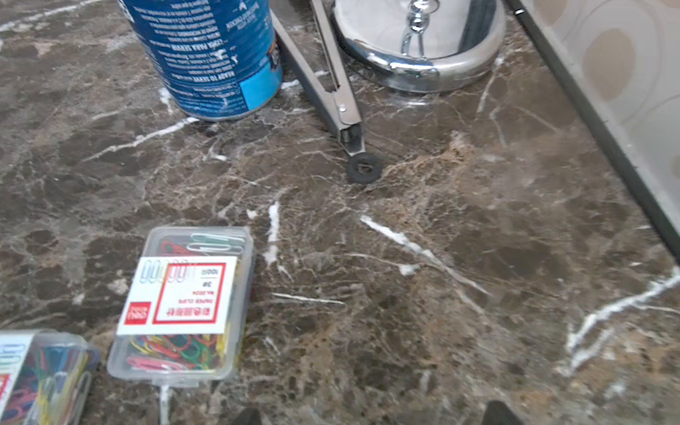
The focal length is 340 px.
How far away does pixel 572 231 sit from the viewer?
200 mm

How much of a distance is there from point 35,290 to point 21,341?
1.87 inches

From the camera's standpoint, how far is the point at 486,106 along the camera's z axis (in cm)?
25.3

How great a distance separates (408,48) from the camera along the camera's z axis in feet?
0.85

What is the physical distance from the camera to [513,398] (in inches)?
6.23

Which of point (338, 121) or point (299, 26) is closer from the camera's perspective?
point (338, 121)

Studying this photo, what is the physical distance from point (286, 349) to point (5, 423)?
0.364 ft

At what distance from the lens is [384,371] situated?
0.552ft

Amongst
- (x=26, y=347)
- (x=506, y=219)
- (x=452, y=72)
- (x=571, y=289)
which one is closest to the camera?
(x=26, y=347)

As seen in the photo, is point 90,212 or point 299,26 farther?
point 299,26

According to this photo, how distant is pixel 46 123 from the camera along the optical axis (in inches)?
10.26

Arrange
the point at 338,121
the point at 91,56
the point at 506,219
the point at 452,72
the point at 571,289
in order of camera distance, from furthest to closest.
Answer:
the point at 91,56 → the point at 452,72 → the point at 338,121 → the point at 506,219 → the point at 571,289

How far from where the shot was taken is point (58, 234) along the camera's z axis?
0.22 metres

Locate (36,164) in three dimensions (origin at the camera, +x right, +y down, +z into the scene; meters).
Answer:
(-0.194, -0.028, 0.244)

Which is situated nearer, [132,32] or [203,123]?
[203,123]

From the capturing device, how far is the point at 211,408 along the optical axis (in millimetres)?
166

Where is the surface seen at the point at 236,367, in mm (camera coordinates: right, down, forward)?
(-51, 73, 174)

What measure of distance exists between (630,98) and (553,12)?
0.13 metres

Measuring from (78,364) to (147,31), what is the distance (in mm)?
164

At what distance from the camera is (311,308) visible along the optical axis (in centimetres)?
18.6

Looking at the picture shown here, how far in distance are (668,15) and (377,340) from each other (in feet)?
1.03

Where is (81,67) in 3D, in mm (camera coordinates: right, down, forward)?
(-196, -102, 289)

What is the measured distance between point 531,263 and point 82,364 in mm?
236
